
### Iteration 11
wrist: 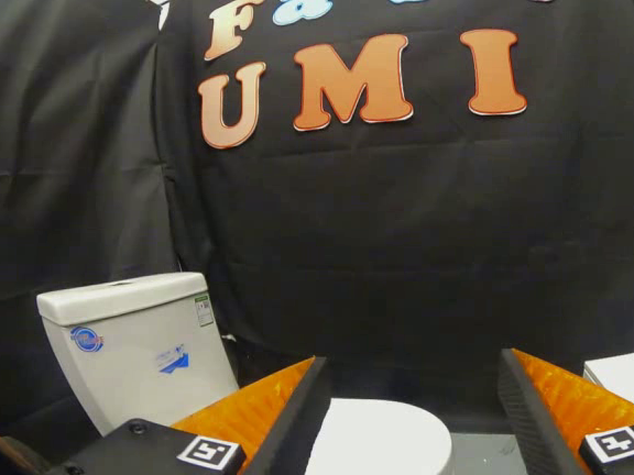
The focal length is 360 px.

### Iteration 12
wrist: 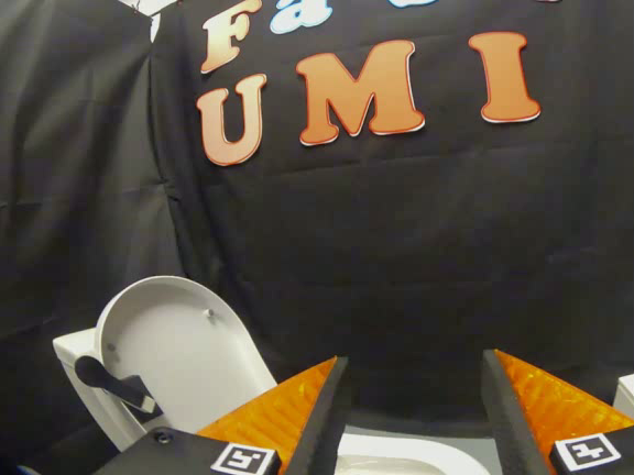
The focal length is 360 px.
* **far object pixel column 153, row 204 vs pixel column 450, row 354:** pixel column 153, row 204
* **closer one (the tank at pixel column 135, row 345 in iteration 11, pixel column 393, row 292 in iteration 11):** tank at pixel column 135, row 345 in iteration 11
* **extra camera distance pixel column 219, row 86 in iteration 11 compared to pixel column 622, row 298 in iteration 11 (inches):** 24
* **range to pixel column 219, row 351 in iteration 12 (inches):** 27
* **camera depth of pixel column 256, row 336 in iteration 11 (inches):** 57
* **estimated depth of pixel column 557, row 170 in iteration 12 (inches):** 32
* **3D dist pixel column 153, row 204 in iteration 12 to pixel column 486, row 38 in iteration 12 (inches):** 57
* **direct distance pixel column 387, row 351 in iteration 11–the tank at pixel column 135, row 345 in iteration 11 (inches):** 33
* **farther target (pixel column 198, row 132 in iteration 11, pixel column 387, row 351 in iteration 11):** pixel column 198, row 132 in iteration 11
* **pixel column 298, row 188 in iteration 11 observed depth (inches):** 48
